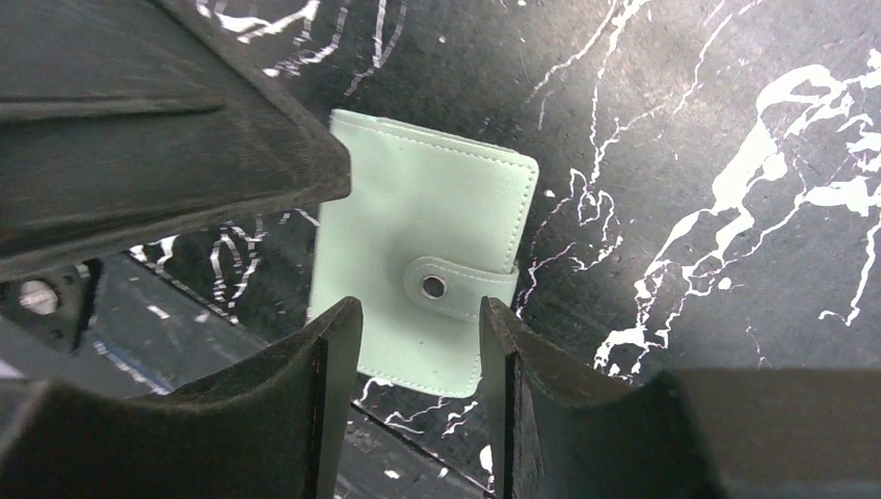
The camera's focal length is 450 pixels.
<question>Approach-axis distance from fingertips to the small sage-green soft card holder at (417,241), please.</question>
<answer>About 2.9 cm</answer>
